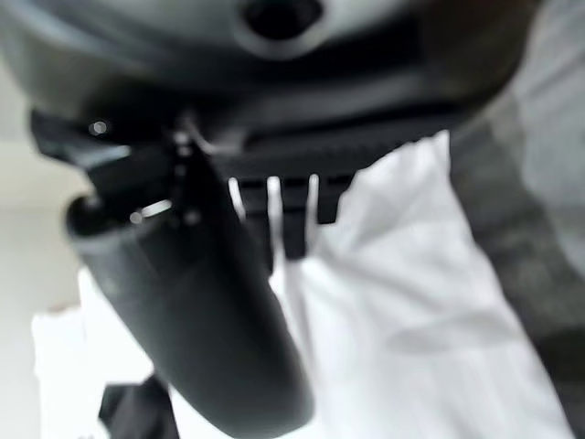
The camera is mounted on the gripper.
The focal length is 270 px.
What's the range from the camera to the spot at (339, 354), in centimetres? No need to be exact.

It's roughly 18 centimetres from the lens.

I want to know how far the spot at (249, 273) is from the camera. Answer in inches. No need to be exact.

It's roughly 3 inches from the lens.

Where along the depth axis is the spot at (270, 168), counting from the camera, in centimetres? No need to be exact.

The camera is 8 centimetres from the spot at (270, 168).

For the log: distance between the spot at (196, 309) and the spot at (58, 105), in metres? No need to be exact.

I get 0.05 metres.

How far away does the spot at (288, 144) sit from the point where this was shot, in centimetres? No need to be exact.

The camera is 6 centimetres from the spot at (288, 144).

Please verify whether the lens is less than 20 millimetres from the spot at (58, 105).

Nope.

